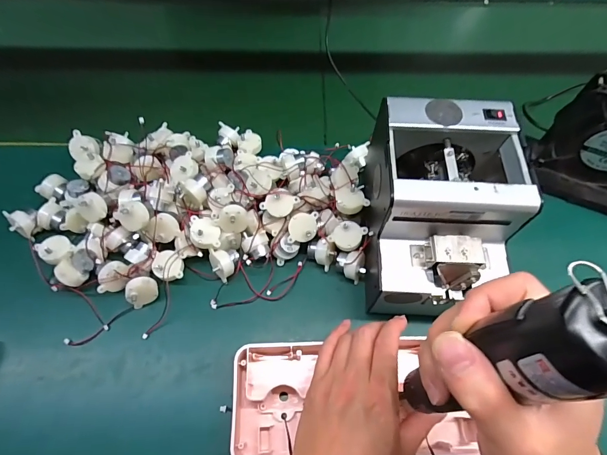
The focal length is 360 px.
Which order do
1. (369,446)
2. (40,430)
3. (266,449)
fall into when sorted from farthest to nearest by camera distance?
1. (40,430)
2. (266,449)
3. (369,446)

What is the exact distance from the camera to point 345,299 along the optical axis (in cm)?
41.2

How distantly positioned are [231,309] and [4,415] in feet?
0.841

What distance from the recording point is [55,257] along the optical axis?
40.1cm

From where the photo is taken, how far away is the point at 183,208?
0.427 meters

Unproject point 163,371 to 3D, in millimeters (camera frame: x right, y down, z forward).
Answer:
(-142, 147, 370)

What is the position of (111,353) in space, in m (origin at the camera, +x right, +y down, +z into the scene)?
(-0.201, 0.132, 0.381)

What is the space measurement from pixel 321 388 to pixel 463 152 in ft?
0.874

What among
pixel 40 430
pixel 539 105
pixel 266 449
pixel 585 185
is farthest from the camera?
pixel 539 105

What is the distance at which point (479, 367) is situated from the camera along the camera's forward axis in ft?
0.531

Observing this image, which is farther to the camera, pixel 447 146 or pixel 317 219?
pixel 317 219

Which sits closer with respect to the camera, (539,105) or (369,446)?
(369,446)

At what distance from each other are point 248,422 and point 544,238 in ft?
1.832

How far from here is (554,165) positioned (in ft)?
1.534

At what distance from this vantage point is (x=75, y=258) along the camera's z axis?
0.401 metres

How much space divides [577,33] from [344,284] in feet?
2.659

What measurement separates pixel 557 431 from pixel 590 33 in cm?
94.6

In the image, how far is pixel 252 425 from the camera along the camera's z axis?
346 millimetres

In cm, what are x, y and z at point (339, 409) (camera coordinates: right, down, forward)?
(2.8, 14.1, 28.0)

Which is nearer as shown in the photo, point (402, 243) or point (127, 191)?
point (402, 243)

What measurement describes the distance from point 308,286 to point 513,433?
273mm

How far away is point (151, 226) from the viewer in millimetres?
398

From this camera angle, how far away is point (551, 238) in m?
0.607
